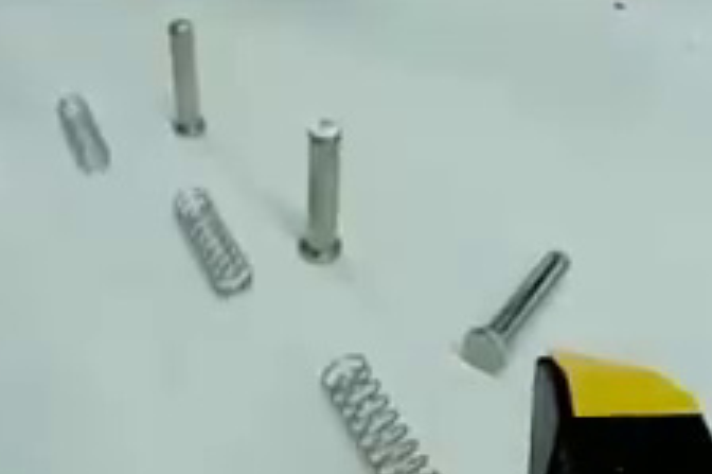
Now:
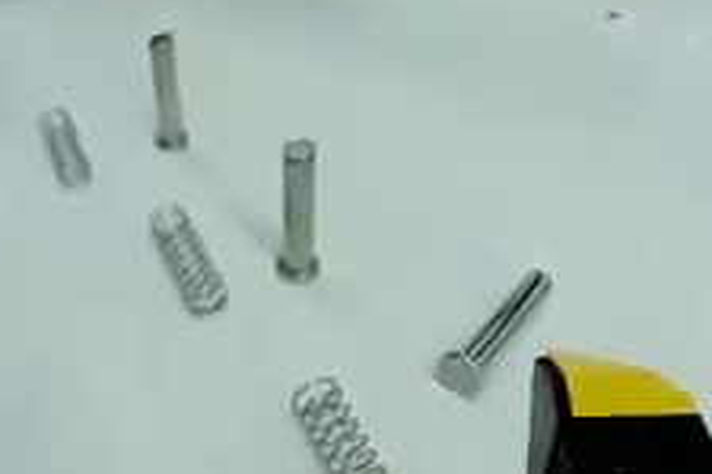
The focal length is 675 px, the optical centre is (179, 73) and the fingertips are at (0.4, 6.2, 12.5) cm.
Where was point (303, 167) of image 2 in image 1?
[328, 147]
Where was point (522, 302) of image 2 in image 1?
[541, 280]
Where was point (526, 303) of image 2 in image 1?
[545, 281]
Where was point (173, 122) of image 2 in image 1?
[190, 108]
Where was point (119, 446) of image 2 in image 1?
[144, 427]
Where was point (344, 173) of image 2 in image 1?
[364, 155]
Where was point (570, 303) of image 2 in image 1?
[587, 283]
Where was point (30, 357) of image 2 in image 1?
[50, 340]
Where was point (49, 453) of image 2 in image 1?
[71, 435]
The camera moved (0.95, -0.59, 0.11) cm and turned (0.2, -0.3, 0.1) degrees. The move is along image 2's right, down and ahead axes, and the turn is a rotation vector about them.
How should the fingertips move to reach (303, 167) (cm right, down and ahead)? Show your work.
Match in image 1: (328, 147)
Lens distortion: small
Without the rotation = (328, 147) rotated by (-0.2, 0.3, -0.1) degrees = (332, 149)
Parallax in x = 332 - 303 = 29 px
Pixels from centre = 332 - 179 = 153 px
Depth = (focal length * move right - pixels from centre * move ahead) / parallax = (675 * 0.95 - 153 * 0.11) / 29 = (641.25 - 16.83) / 29 = 624.42 / 29 = 21.5 cm
Right of the camera = (x - centre x) * depth / focal length = (303 - 179) * 21.5 / 675 = 3.9 cm
Down from the camera = (y - centre y) * depth / focal length = (167 - 73) * 21.5 / 675 = 3.0 cm
Offset = (right, down, depth) - fingertips = (3.9, 3.0, 21.5) - (0.4, 6.2, 12.5) = (3.5, -3.2, 9.0) cm
Between the fingers? no
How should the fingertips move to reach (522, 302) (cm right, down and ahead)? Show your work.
Match in image 1: (541, 280)
Lens distortion: too large to triangulate
Depth by eye ≈ 20.9 cm
Right of the camera ≈ 12.2 cm
Down from the camera ≈ 8.2 cm
Offset = (right, down, depth) - fingertips = (12.2, 8.2, 20.9) - (0.4, 6.2, 12.5) = (11.8, 2.0, 8.4) cm
Between the fingers? no
